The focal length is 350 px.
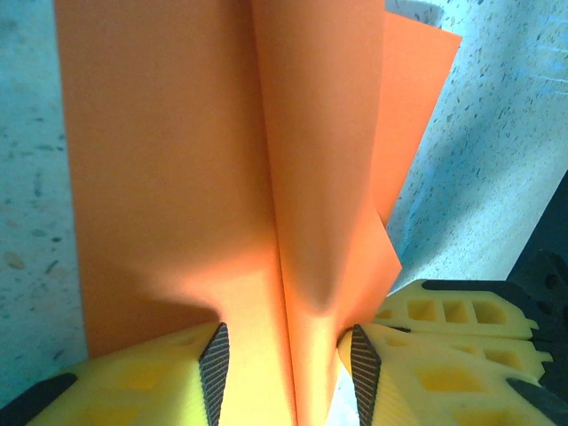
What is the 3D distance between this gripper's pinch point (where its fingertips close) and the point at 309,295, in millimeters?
13

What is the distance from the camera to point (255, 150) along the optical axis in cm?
7.3

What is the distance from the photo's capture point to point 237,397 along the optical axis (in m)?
0.116

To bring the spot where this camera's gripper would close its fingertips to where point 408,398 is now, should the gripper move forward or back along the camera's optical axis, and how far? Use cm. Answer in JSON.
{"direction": "back", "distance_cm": 3.7}

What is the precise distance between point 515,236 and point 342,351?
38.1 centimetres

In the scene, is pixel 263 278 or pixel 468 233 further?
pixel 468 233

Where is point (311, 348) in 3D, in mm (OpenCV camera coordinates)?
(9, 44, 111)

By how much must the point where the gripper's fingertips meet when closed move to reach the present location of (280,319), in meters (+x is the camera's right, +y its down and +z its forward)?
(-0.002, 0.000, 0.019)

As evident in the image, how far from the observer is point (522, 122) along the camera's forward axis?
0.208m

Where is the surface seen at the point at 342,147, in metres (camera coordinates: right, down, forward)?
(0.012, -0.014, 0.073)

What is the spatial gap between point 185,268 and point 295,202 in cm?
2.8

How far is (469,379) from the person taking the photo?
6.2cm

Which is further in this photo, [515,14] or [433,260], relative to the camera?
[433,260]

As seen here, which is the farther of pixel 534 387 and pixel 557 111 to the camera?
pixel 557 111

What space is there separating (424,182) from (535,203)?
0.351m

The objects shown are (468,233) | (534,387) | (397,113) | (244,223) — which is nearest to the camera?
(534,387)

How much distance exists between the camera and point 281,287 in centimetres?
10.4

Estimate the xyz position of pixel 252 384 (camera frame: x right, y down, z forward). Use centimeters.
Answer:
(-1.1, 6.0, 11.9)

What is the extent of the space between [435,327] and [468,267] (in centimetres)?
19.8

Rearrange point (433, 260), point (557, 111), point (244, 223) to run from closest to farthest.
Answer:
point (244, 223) < point (433, 260) < point (557, 111)

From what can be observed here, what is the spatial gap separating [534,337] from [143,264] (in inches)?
5.08

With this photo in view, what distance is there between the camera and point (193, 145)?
6.3 centimetres

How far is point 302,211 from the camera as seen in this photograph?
0.263 feet

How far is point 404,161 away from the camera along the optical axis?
0.119 m

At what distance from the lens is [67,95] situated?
1.84 inches

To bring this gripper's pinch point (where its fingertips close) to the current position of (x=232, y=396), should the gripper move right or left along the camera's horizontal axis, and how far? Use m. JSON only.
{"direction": "left", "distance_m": 0.018}
